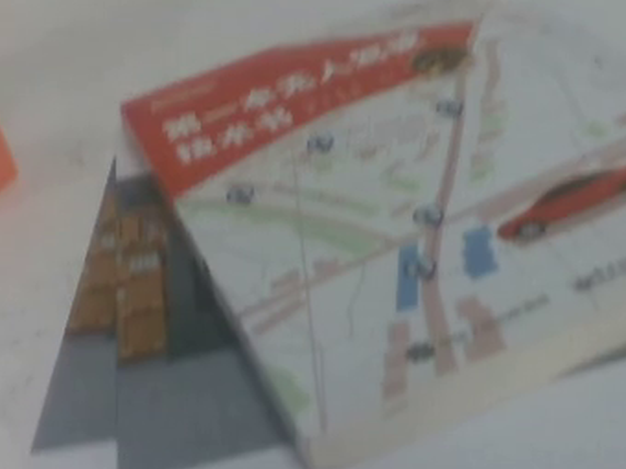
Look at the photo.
Q1. Compute the depth of the spot at x=267, y=171 in camera coordinates. (Unit: cm) A rough figure will do. Just the number.
A1. 42

Q2. Need the camera-distance difference: the spot at x=332, y=210 minus the spot at x=566, y=365. (Unit: cm) A rough figure will do. Just the number.
A2. 6

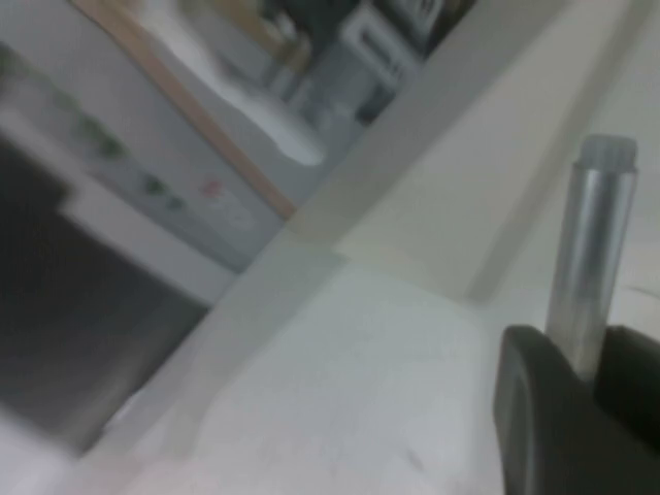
Q3. Compute the depth of the spot at x=543, y=120 in camera coordinates. (Unit: cm) A rough figure will do. Just the number.
A3. 14

Q4. Need the camera-distance difference: the spot at x=592, y=24 minus the spot at x=570, y=454. (Unit: cm) A rough figure will do. Just the number.
A4. 7

